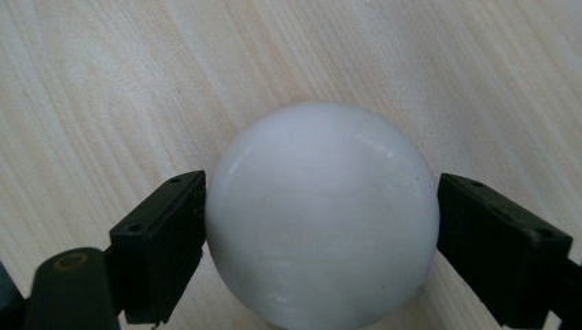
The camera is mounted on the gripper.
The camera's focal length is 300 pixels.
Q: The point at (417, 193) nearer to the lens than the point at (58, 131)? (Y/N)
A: Y
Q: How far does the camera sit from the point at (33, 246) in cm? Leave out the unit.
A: 11.6
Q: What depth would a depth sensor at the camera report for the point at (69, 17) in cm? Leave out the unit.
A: 11.0
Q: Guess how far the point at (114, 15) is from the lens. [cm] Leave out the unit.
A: 11.0
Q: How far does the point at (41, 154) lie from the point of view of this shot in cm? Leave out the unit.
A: 11.4
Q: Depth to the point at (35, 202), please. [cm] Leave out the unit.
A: 11.5
